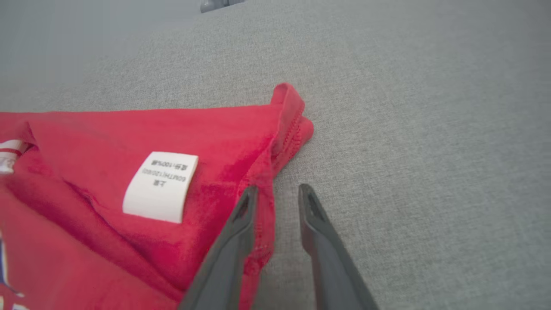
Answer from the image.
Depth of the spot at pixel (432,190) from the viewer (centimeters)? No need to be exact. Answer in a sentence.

The spot at pixel (432,190) has a depth from the camera of 11 cm.

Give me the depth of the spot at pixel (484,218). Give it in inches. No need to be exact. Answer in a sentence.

The camera is separated from the spot at pixel (484,218) by 4 in.

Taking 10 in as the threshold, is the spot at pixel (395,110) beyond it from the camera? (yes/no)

No.

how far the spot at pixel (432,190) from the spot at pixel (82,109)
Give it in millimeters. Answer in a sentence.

The real-world distance between the spot at pixel (432,190) and the spot at pixel (82,109) is approximately 282 mm.

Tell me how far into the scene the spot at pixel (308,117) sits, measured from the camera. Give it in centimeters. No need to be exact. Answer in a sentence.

The spot at pixel (308,117) lies at roughly 15 cm from the camera.

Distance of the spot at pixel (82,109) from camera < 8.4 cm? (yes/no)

No.

